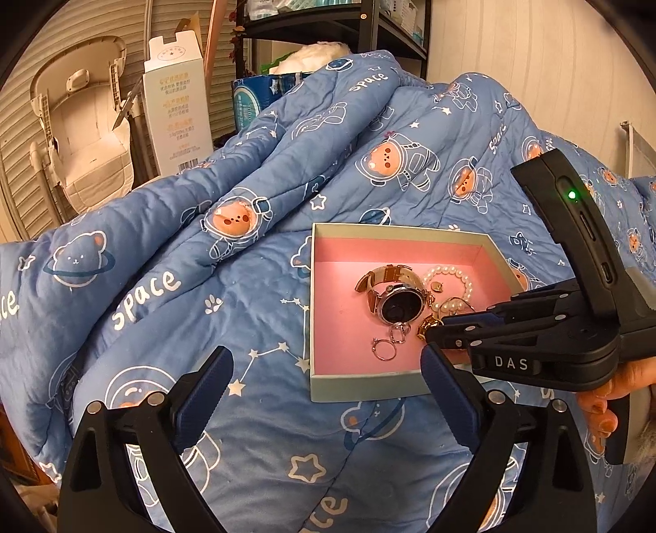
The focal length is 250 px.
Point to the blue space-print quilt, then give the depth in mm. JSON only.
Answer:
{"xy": [163, 287], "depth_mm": 180}

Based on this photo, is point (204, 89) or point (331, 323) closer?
point (331, 323)

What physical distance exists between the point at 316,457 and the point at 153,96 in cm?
53.4

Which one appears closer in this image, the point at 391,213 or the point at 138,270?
the point at 138,270

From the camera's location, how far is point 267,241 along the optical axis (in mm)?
275

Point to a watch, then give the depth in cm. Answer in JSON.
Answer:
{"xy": [393, 299], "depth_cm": 19.6}

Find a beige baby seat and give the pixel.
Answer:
(82, 122)

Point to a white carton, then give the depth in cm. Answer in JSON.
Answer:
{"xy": [176, 119], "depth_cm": 32.9}

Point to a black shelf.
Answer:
[328, 24]

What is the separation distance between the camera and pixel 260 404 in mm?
150

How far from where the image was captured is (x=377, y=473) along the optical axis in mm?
124

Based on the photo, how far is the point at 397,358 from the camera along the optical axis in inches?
7.48

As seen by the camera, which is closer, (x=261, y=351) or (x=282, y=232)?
(x=261, y=351)

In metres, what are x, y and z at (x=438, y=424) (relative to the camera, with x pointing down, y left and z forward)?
(0.109, -0.081, 0.147)

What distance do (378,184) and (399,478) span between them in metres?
0.30

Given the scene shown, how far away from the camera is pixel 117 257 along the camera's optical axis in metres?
0.15

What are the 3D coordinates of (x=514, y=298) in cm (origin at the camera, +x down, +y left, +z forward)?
(1.8, -15.0, 16.0)

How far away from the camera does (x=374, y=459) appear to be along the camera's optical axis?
131 mm

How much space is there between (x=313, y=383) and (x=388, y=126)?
36.9 centimetres

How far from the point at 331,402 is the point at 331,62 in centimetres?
50.7

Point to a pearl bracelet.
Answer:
(451, 279)

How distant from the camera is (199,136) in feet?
1.25

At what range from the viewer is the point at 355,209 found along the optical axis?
1.027ft
